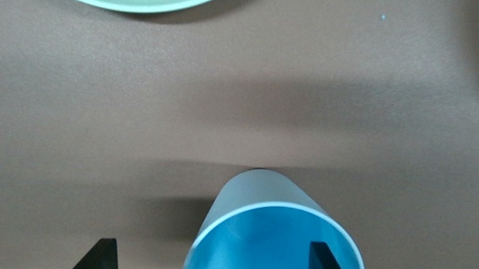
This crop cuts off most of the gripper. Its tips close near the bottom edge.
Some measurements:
Question: How far in the gripper's pointing direction does the cup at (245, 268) lie beyond the fingertips? No need to be exact. Answer in a sentence.
Answer: That'd be 3 cm.

Question: Estimate the vertical offset, in the gripper's own frame, from the end-effector axis to the cup. No need to be exact. Answer in a sentence.
Answer: Shift 2 cm down to line up.

Question: left shift needed to align gripper with the cup?
Answer: No

